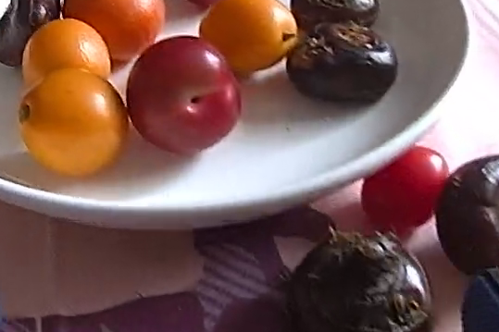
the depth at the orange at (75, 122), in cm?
17.8 cm
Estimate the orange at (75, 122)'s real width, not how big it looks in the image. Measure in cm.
3.6 cm
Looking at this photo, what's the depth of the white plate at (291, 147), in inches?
8.2 in
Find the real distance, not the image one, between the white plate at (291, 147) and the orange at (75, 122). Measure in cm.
7.9 cm
